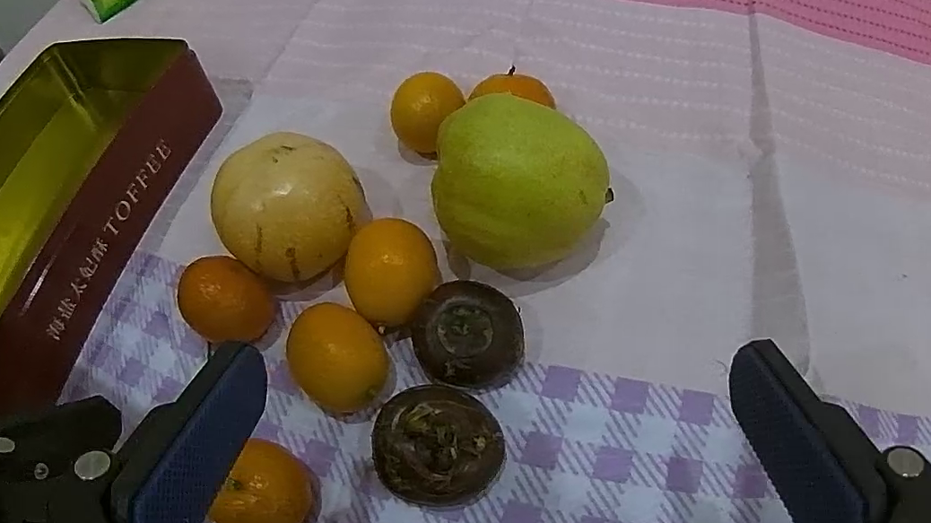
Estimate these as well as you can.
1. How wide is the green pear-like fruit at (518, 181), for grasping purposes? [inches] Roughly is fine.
2in
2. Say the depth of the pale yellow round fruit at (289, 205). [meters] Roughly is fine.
0.19m
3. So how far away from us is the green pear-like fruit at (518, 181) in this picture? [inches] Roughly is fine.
7in
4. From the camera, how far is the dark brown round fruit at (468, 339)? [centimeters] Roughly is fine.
18cm
